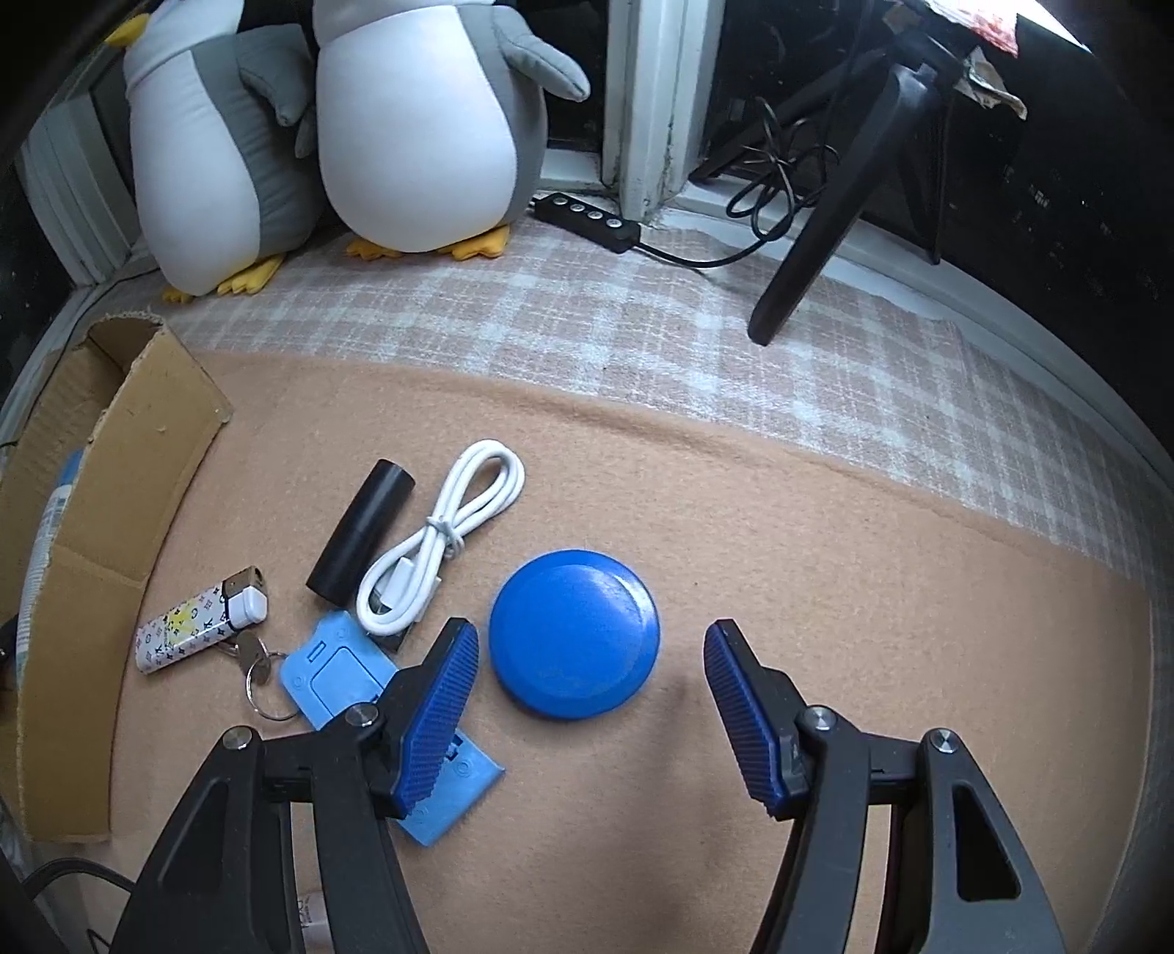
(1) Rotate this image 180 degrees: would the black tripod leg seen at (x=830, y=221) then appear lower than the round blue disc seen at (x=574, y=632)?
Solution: yes
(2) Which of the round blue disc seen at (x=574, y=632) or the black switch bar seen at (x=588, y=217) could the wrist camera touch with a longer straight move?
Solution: the black switch bar
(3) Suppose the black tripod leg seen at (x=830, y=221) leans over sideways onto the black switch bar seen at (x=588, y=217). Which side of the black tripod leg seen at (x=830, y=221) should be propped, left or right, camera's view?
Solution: left
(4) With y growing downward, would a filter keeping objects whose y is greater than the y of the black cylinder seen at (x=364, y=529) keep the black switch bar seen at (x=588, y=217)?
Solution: no
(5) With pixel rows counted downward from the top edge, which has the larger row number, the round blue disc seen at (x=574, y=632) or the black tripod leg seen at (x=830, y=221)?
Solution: the round blue disc
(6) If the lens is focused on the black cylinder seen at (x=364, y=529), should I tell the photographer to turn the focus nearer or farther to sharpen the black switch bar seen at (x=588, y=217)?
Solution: farther
